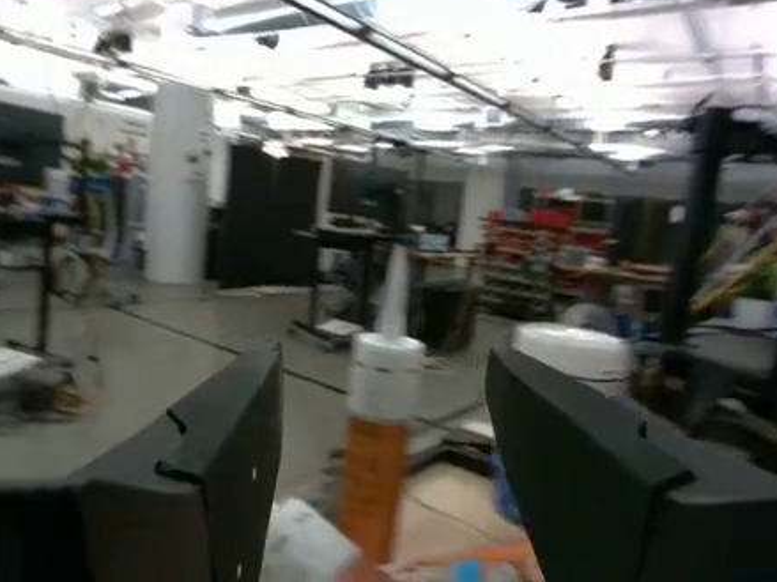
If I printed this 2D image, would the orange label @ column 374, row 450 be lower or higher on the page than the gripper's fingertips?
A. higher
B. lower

B.

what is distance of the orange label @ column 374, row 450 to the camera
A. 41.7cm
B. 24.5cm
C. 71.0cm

A.

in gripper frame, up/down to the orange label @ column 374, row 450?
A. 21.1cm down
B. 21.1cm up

A.

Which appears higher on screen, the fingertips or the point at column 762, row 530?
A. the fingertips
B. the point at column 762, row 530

A.

